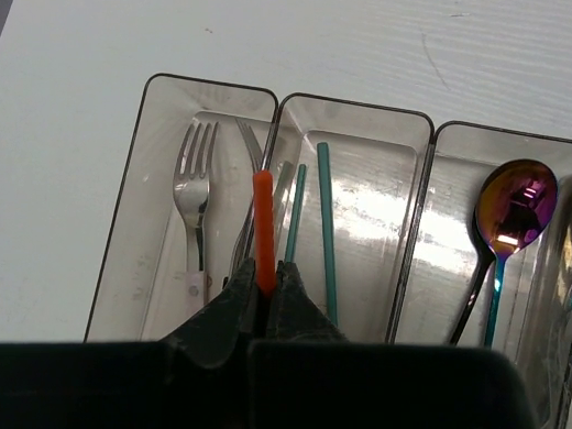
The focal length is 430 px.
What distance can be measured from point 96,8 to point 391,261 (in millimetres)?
284

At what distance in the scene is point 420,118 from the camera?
0.696ft

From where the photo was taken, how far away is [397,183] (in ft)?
0.876

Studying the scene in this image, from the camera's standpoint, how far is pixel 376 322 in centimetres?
26.2

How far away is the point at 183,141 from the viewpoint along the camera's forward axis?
0.286 meters

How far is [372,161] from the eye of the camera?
27.1 centimetres

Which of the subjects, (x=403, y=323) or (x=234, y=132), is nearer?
(x=403, y=323)

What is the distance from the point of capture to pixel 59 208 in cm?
31.5

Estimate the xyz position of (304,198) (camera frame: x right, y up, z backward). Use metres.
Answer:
(0.012, 0.010, -0.278)

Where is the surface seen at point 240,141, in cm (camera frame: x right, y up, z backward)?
(-3.0, 4.8, -28.9)

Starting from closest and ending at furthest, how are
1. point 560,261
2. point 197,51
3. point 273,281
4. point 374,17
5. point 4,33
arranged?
point 273,281
point 560,261
point 374,17
point 197,51
point 4,33

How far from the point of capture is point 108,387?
1.26 inches

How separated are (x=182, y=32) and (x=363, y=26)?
12.7cm

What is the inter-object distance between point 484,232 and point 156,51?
25.0 cm

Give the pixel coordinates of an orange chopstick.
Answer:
(264,231)

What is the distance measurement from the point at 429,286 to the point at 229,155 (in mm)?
152

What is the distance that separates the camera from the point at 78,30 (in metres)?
0.327

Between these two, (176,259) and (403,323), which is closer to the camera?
(403,323)

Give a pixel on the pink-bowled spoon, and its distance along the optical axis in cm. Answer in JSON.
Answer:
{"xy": [516, 208], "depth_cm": 22.3}
